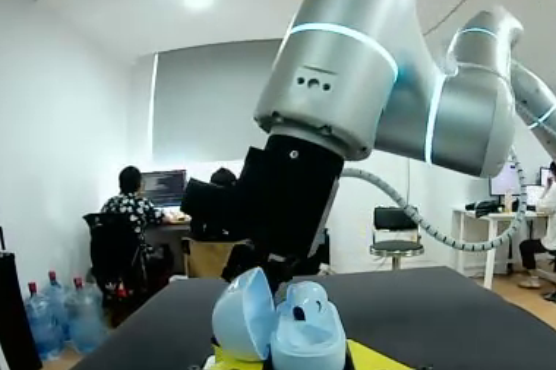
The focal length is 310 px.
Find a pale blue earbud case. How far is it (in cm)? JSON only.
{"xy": [309, 360], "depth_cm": 8.9}
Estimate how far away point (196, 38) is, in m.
2.48
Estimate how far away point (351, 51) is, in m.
0.19
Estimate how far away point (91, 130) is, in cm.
214.1
